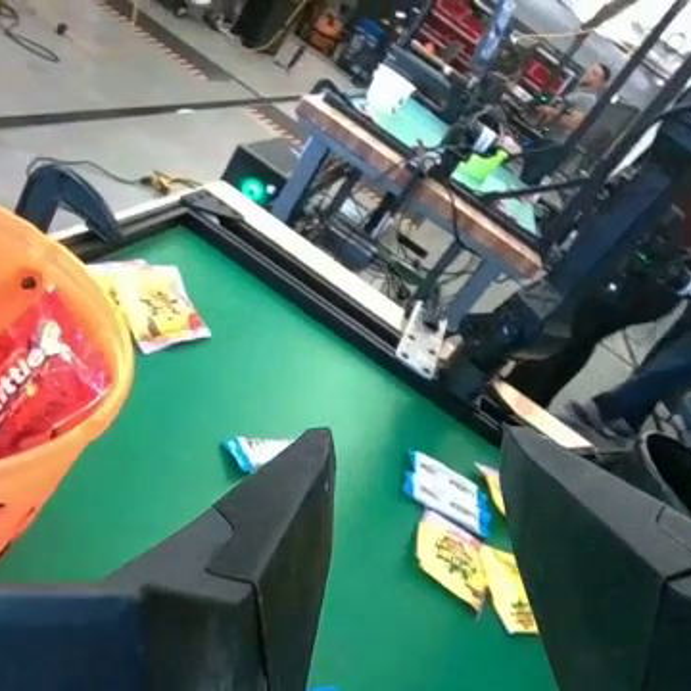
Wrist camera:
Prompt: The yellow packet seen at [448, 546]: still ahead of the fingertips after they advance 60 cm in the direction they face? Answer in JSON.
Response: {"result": false}

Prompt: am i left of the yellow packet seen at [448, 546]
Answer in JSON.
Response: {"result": true}

